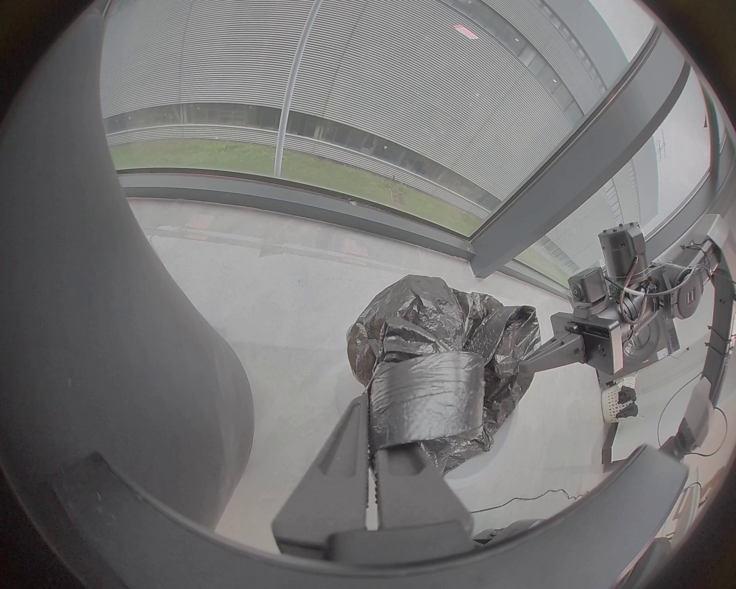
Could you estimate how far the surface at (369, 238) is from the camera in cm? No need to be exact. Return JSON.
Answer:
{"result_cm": 60}
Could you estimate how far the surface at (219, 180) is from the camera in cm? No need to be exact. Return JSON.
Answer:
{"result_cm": 43}
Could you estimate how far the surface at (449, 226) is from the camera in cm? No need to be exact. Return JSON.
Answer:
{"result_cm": 68}
